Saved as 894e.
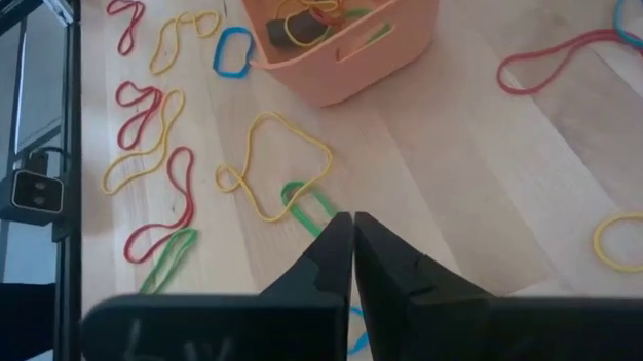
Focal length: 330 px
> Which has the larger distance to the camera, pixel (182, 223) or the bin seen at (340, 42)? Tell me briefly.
My answer is pixel (182, 223).
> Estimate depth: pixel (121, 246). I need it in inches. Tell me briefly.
About 12.5 in from the camera.
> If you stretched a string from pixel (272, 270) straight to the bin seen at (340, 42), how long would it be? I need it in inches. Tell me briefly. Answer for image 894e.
About 6.6 in, straight-line.
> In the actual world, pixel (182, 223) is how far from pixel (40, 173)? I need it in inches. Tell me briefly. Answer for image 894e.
Roughly 7.4 in in a straight line.
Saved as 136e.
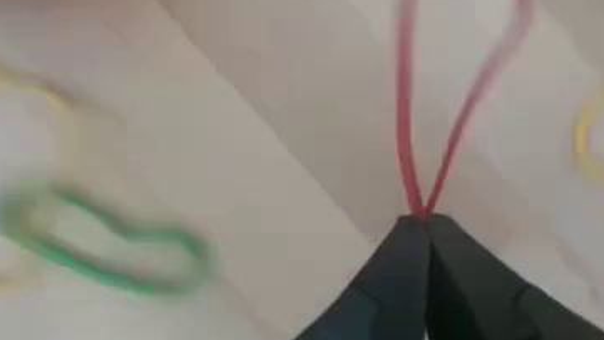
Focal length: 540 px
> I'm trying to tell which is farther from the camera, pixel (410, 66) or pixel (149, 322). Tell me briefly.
I'd go with pixel (149, 322).
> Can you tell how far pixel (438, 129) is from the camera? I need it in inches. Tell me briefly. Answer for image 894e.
Close to 9.5 in.
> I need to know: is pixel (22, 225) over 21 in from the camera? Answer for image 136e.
no
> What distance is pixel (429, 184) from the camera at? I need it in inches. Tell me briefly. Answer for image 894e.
Looks like 9.1 in.
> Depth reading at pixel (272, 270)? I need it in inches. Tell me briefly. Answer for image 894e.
10.0 in, roughly.
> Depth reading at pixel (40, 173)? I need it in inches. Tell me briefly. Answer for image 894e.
About 13.8 in.
